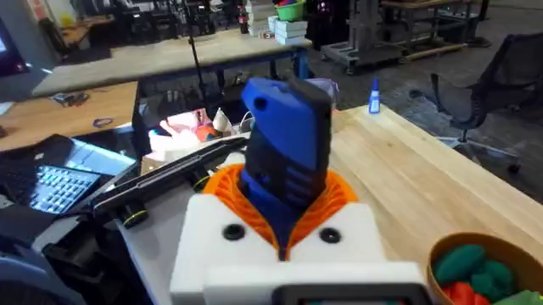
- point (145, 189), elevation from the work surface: 321mm
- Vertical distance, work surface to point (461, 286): 69mm
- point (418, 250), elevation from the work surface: 0mm
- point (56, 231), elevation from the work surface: 247mm
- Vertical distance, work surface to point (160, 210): 298mm
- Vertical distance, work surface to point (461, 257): 83mm
